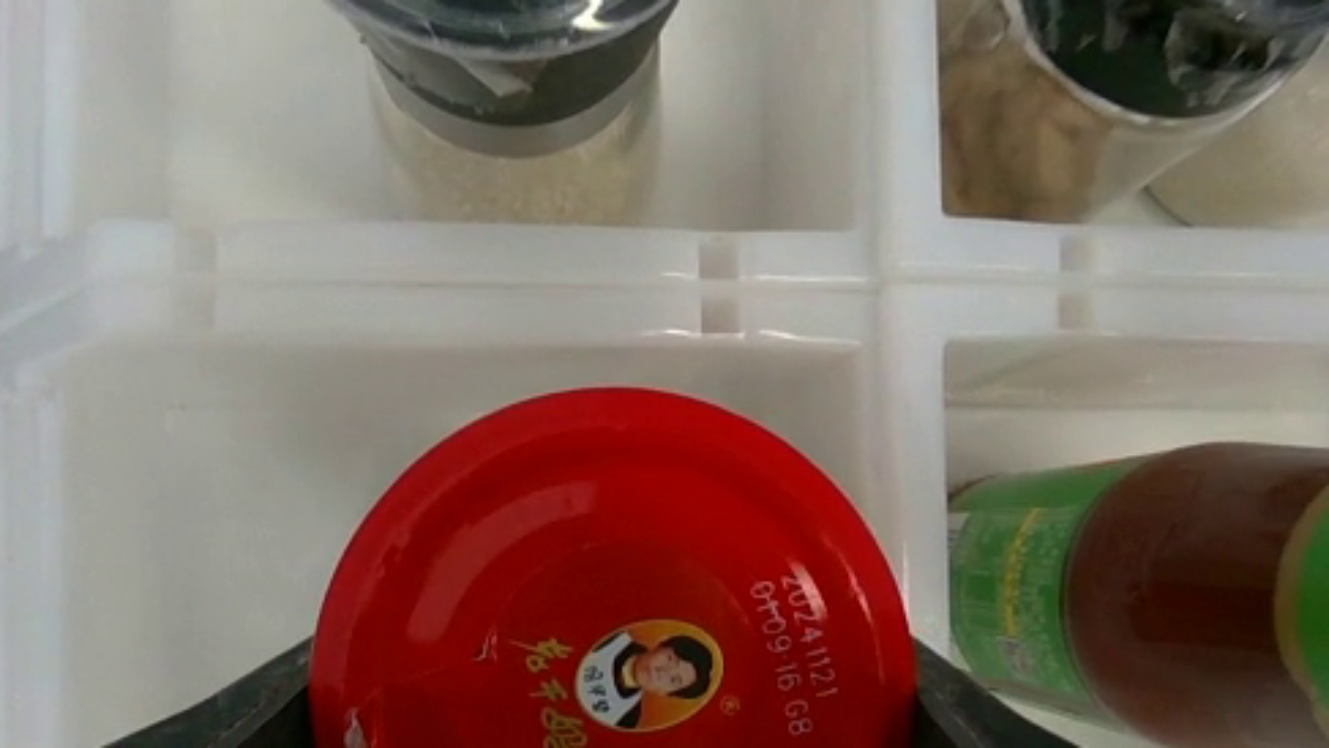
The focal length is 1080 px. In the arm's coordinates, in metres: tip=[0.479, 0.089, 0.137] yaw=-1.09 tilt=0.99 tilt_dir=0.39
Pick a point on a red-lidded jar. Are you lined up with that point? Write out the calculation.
Red-lidded jar: at (604, 648)
Going straight down, the gripper lands at: (620, 655)
Error right in the image ≈ -0.005 m
Error up in the image ≈ 0.001 m
Image right, in the arm's axes = (cos(yaw), sin(yaw)) = (cos(-1.09), sin(-1.09)) = (0.462, -0.887)
Image up, in the arm's axes = (-sin(yaw), cos(yaw)) = (0.887, 0.462)
Move = error right * image right + error up * image up = -0.005 * (0.462, -0.887) + 0.001 * (0.887, 0.462) = (-0.001, 0.005) m
New position = tip + move = (0.479, 0.089) + (-0.001, 0.005) = (0.478, 0.094) m
Length of the move = sqrt((-0.001)^2 + 0.005^2) = 0.005 m
Lined up (within 0.02 m)? 0.005 < 0.02, so yes
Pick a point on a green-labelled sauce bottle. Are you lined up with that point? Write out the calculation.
Green-labelled sauce bottle: at (1253, 607)
Going straight down, the gripper lands at: (620, 655)
Error right in the image ≈ 0.082 m
Error up in the image ≈ 0.007 m
Image right, in the arm's axes = (cos(yaw), sin(yaw)) = (cos(-1.09), sin(-1.09)) = (0.462, -0.887)
Image up, in the arm's axes = (-sin(yaw), cos(yaw)) = (0.887, 0.462)
Move = error right * image right + error up * image up = 0.082 * (0.462, -0.887) + 0.007 * (0.887, 0.462) = (0.044, -0.070) m
New position = tip + move = (0.479, 0.089) + (0.044, -0.070) = (0.523, 0.019) m
Length of the move = sqrt(0.044^2 + (-0.070)^2) = 0.083 m
Lined up (within 0.02 m)? 0.083 >= 0.02, so no
